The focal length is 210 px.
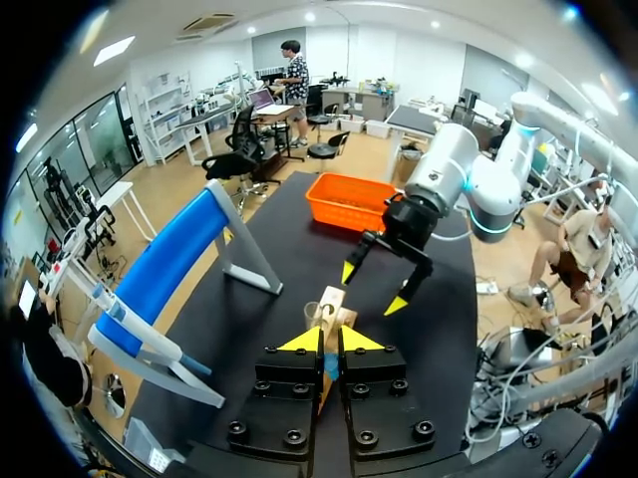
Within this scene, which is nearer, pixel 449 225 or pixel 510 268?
pixel 449 225

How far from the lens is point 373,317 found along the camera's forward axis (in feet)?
1.407

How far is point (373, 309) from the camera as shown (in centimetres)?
44.1

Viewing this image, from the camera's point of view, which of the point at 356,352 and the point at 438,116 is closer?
the point at 356,352

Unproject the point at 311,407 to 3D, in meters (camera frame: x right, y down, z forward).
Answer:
(-0.007, 0.057, 0.061)

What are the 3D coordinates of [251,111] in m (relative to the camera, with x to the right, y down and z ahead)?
(-0.633, -1.127, 1.363)

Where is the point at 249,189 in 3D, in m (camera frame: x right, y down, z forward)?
(-0.764, -0.574, 1.865)

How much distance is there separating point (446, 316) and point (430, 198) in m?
0.284

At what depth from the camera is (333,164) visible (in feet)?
7.969

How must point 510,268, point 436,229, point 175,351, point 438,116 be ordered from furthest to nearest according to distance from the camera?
point 438,116
point 510,268
point 436,229
point 175,351

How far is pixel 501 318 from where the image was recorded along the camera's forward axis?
3.710 ft

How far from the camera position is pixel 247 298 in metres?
0.452

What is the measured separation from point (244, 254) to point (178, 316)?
0.244 meters

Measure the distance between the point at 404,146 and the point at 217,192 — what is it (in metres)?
2.533

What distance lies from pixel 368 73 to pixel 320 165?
3.219 metres

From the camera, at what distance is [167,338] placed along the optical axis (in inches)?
14.26

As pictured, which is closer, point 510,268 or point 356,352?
point 356,352

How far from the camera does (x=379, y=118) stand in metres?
3.129

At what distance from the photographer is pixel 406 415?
2.04 inches

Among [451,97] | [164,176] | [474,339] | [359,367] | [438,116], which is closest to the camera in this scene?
[359,367]

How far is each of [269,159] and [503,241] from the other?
9.303 feet

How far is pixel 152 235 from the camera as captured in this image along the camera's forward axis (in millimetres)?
1658

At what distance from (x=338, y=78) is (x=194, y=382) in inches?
187.79
